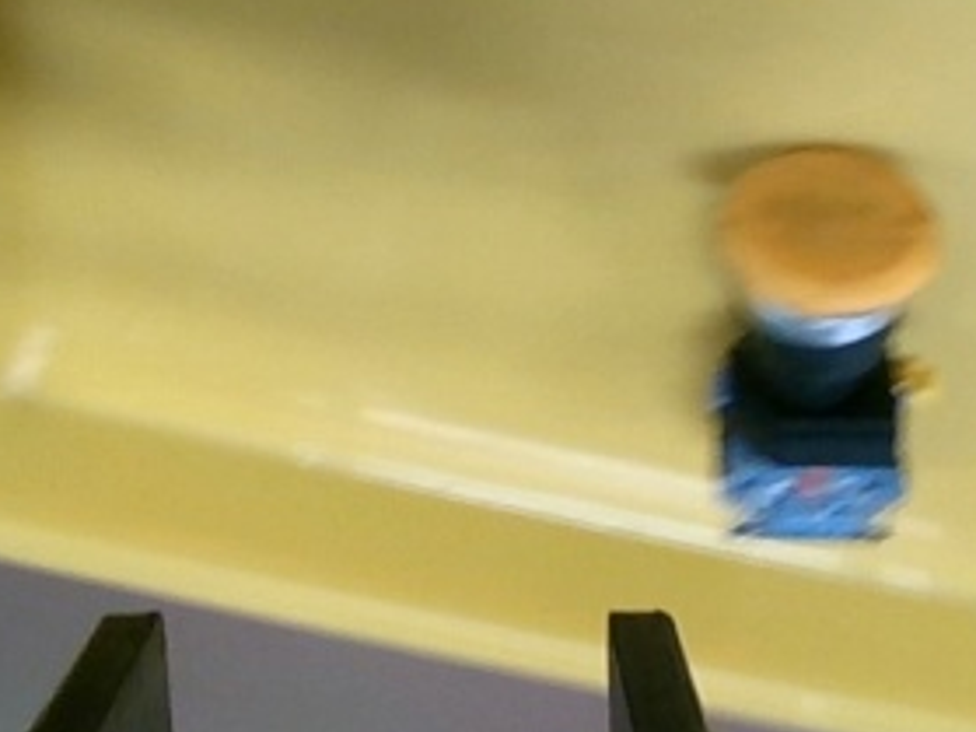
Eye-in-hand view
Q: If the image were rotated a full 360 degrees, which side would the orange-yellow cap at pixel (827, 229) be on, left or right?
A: Right
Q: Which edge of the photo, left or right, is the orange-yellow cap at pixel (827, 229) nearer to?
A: Right
